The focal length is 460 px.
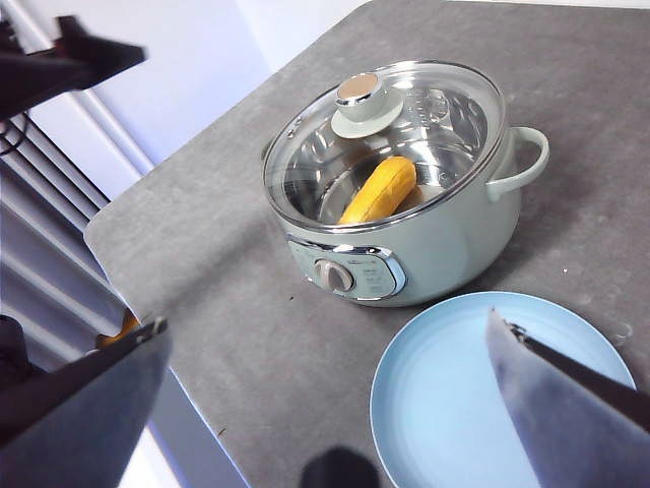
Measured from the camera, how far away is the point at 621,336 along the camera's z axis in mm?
377

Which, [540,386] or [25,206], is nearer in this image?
[540,386]

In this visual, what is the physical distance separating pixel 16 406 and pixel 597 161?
1.822 feet

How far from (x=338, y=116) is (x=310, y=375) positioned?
0.838ft

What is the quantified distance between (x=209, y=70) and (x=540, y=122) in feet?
3.92

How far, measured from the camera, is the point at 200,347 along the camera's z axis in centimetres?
53.5

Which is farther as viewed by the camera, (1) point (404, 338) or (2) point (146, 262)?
(2) point (146, 262)

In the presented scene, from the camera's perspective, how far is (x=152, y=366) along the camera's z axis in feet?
0.38

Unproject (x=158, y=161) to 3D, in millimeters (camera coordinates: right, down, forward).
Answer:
(-578, -270, 1526)

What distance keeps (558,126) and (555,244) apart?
0.18 meters

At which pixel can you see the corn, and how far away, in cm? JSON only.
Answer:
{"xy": [379, 189], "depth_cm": 47.5}

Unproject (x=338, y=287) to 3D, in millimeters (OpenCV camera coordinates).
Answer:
(5, 41, 422)

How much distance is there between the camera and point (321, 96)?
51.5 centimetres

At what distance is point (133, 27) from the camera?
130.9 cm

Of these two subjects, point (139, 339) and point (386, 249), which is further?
point (386, 249)

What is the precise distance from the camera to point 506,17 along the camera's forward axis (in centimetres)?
75.9

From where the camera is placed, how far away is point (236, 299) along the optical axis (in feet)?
1.85

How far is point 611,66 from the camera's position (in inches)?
23.18
